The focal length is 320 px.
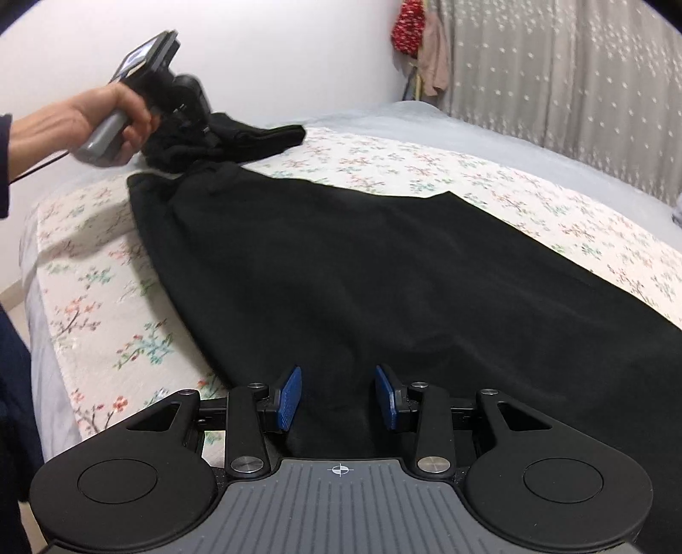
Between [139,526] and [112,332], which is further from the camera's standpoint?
[112,332]

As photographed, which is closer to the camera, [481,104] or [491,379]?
[491,379]

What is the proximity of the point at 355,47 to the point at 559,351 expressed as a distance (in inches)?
83.80

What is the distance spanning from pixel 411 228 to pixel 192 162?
38.1 cm

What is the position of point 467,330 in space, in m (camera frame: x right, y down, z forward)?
(0.077, 0.022, 0.189)

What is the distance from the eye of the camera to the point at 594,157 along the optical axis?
1480mm

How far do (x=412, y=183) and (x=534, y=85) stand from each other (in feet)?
6.65

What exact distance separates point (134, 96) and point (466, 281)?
0.37 metres

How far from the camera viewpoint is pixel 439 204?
0.32 metres

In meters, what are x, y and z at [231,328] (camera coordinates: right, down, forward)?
(-0.060, 0.017, 0.163)

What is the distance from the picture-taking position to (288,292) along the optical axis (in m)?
0.18

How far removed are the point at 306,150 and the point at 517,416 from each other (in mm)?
580

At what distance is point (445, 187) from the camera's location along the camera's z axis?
40.7 centimetres

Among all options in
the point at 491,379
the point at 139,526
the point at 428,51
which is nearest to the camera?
the point at 139,526

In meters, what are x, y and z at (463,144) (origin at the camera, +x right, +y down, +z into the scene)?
(0.304, -0.385, 0.708)

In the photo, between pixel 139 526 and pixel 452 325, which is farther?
pixel 452 325

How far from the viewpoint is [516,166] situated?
1.894 feet

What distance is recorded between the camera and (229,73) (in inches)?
44.13

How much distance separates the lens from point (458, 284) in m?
0.22

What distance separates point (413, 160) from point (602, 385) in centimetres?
47.0

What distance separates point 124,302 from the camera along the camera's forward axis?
0.716 ft

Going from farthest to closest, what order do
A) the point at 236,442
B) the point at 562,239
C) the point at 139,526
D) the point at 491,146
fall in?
1. the point at 491,146
2. the point at 562,239
3. the point at 236,442
4. the point at 139,526

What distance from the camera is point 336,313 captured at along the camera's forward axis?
0.548ft
